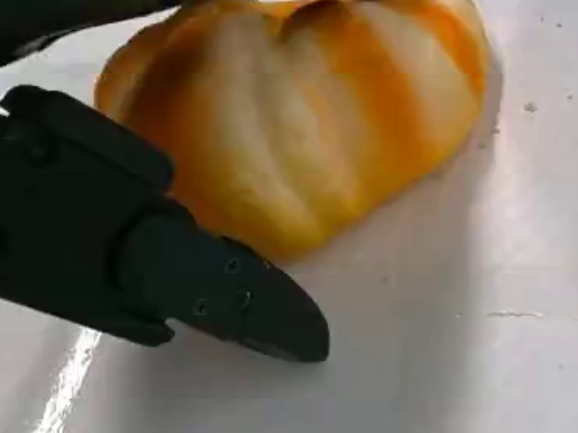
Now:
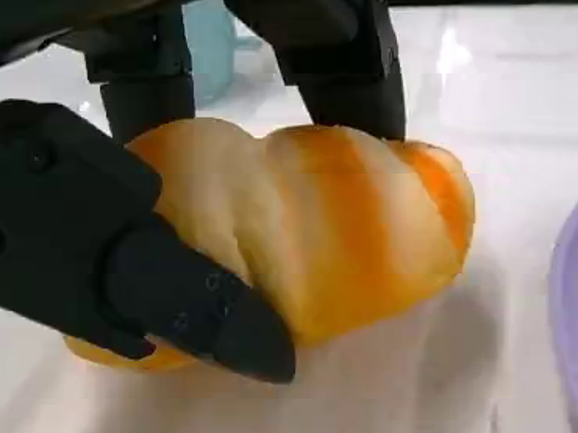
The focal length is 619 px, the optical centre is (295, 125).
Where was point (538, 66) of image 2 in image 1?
out of view
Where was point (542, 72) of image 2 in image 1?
out of view
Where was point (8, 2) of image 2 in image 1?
on the gripper
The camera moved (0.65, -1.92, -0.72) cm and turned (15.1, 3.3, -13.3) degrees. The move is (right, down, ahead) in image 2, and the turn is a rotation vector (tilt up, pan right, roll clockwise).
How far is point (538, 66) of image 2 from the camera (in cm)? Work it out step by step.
Same point in image 1: out of view, so can't triangulate
Estimated depth ≈ 31.3 cm
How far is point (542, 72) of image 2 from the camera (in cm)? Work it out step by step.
Same point in image 1: out of view, so can't triangulate
Estimated depth ≈ 30.7 cm
